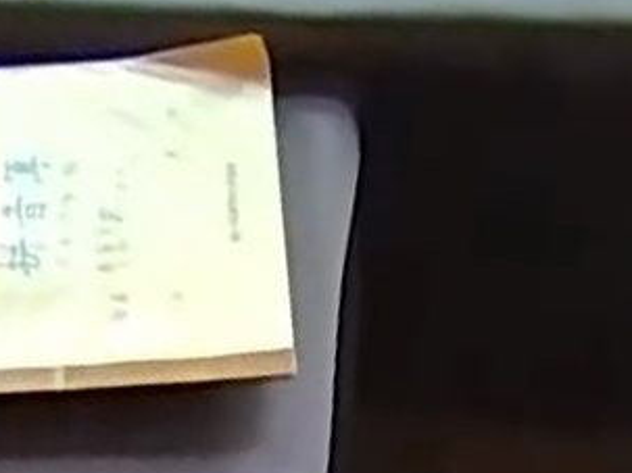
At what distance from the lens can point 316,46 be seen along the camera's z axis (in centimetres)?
54.0

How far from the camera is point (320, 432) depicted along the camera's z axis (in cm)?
41.9

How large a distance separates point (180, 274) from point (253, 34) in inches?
4.02

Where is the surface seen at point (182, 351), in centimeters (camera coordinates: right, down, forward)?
(-3.7, 3.2, 43.5)

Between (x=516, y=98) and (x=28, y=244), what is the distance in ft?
0.609

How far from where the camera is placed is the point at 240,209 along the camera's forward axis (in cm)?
47.5

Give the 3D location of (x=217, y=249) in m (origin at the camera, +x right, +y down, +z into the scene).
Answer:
(-0.029, 0.004, 0.466)

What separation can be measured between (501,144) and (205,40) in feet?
0.402

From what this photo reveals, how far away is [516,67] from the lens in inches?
21.31

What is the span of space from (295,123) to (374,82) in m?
0.042

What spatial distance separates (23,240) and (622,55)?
21.1 cm

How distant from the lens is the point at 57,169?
1.620ft

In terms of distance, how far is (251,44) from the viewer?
0.518m

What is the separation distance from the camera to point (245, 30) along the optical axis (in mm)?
529

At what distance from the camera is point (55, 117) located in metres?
0.508

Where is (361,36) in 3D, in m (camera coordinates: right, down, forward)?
(0.015, -0.068, 0.535)

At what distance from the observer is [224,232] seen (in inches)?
18.51
